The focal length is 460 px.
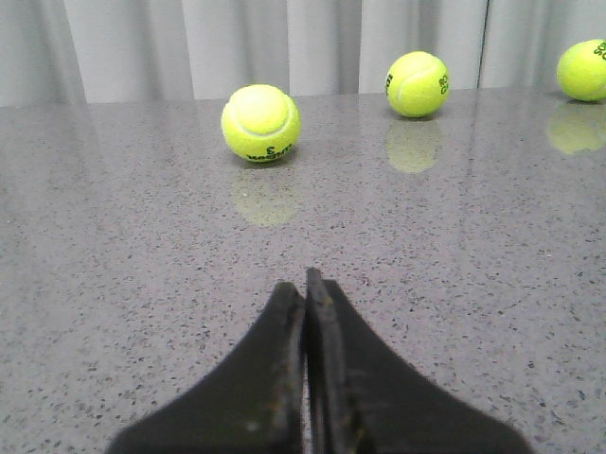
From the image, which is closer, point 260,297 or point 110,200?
point 260,297

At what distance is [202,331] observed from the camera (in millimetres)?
220

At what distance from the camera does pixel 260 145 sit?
395mm

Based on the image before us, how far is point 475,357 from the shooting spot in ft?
0.65

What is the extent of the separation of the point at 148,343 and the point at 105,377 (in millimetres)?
23

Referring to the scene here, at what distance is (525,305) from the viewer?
22.4 cm

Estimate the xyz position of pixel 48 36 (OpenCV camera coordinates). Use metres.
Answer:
(-0.347, -0.231, 0.638)

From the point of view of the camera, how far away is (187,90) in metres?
0.66

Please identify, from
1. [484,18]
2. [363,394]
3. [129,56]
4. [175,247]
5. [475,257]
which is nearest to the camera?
[363,394]

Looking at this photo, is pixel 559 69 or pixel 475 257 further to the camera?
pixel 559 69

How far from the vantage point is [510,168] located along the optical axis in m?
0.37

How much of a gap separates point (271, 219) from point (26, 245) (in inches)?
6.27

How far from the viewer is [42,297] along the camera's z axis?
252mm

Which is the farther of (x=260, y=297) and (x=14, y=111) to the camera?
(x=14, y=111)

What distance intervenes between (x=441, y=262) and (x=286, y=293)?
170mm

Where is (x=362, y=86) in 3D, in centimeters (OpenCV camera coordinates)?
(8.0, -16.3, 63.5)

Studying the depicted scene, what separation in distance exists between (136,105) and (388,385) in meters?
0.64

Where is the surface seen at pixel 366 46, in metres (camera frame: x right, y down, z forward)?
(0.083, -0.209, 0.613)

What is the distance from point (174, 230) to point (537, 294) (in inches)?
8.62

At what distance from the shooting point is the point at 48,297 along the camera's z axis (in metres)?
0.25

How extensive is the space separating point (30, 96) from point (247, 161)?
436 mm

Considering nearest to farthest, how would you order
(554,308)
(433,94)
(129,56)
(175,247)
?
(554,308) < (175,247) < (433,94) < (129,56)

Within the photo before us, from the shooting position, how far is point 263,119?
0.39 m
